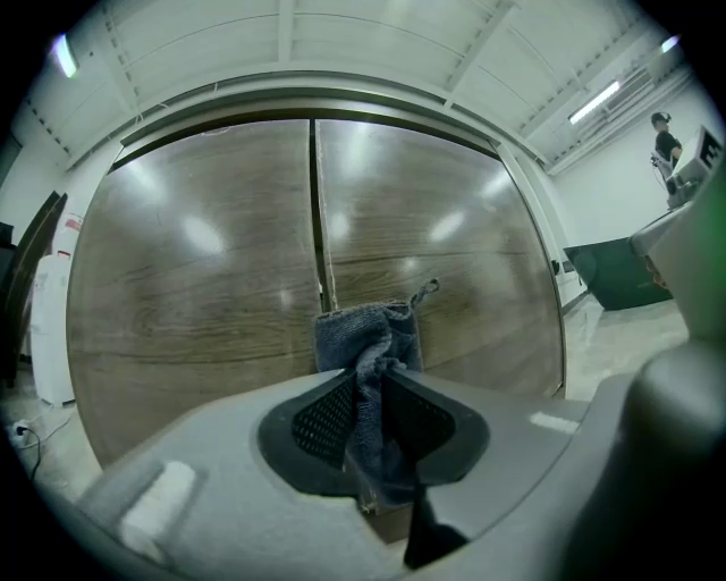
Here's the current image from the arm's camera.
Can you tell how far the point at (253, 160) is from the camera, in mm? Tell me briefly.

The depth of the point at (253, 160) is 132 mm.

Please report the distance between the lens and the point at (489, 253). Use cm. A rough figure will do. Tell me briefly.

Measured from the camera, the point at (489, 253) is 18 cm away.

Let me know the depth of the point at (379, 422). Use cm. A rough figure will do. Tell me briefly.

Looking through the camera, the point at (379, 422) is about 9 cm away.

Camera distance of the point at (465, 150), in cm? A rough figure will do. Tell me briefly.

In this image, the depth of the point at (465, 150) is roughly 22 cm.

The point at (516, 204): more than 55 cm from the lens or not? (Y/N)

N

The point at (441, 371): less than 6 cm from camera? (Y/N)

N

